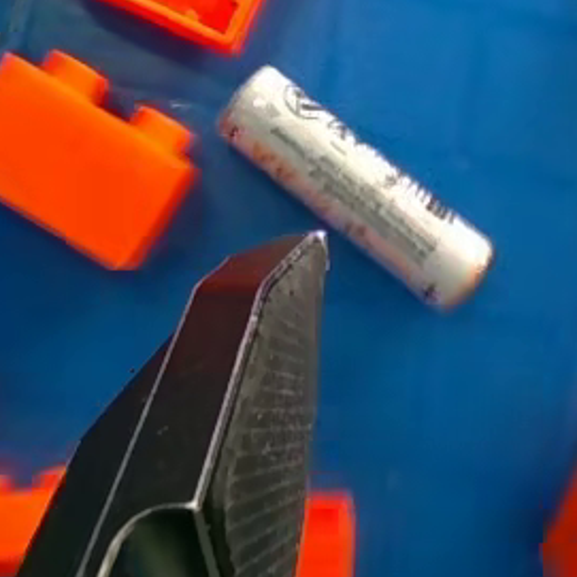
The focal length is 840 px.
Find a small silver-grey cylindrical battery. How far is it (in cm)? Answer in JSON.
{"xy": [282, 128], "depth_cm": 12.5}
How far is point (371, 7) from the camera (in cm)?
14.0
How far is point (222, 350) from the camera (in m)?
0.07
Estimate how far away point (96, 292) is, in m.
0.13
